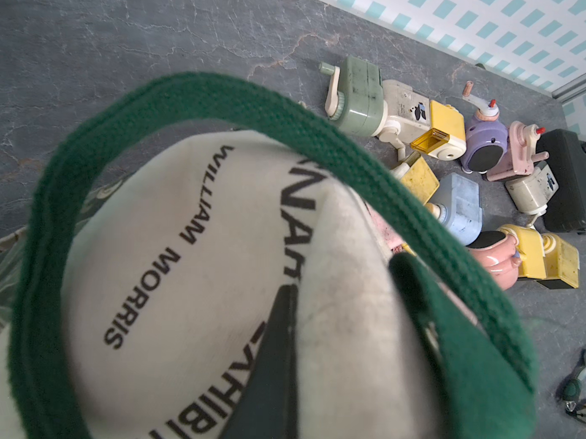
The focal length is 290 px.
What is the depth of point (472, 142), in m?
0.47
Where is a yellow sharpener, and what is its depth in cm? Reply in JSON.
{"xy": [531, 242], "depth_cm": 48.6}
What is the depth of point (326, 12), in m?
0.46
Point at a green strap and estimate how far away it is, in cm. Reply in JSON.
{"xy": [47, 425], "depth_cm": 9.3}
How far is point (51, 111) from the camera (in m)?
0.27
